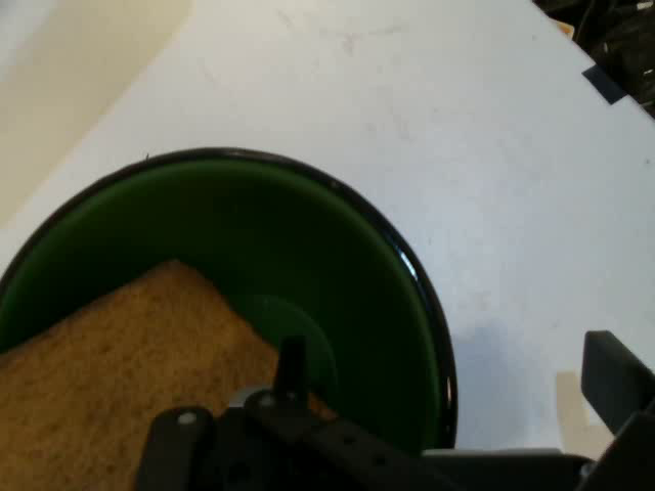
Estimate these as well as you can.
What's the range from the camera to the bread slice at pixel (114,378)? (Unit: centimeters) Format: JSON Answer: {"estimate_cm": 20.0}
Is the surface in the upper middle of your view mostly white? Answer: Yes, mostly white.
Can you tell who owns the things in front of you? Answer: I can't tell from the photo who owns them.
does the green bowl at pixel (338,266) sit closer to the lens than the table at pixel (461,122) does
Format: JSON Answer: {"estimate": true}
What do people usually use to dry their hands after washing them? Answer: A towel.
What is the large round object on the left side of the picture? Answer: It's a green bowl with a dark rim.
